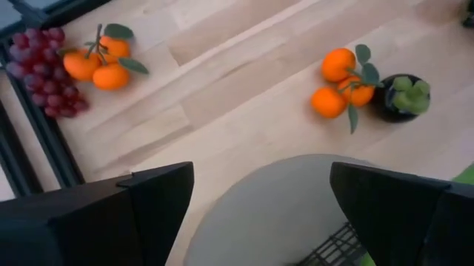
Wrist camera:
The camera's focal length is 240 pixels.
forward fingertip travel left to the green leaf located at (129, 63)	0.23 m
gap fingertips the red fruit located at (20, 39)	0.37 m
sideways and up-down end effector shift to the green leaf located at (129, 63)	0.16 m to the left, 0.04 m up
